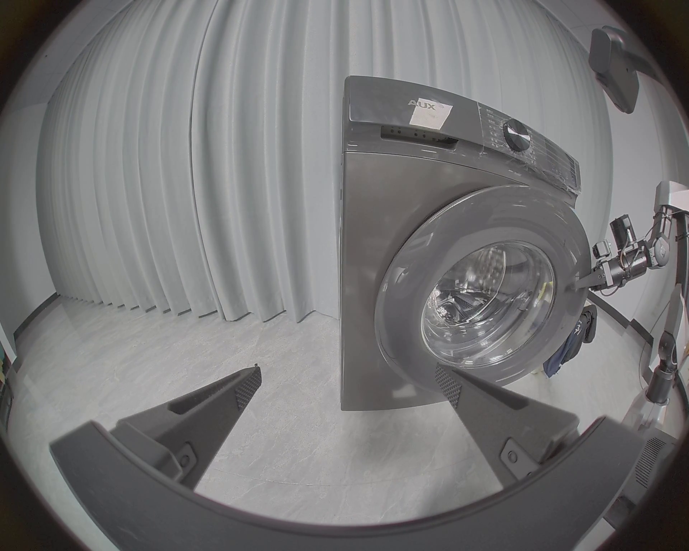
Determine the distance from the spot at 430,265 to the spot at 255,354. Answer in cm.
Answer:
81 cm
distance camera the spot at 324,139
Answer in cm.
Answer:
63 cm
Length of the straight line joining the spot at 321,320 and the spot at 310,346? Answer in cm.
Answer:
19 cm
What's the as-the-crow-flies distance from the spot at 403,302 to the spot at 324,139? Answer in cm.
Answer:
67 cm
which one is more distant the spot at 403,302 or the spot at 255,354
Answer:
The spot at 255,354
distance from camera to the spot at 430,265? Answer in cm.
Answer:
29 cm
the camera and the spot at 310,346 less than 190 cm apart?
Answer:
Yes
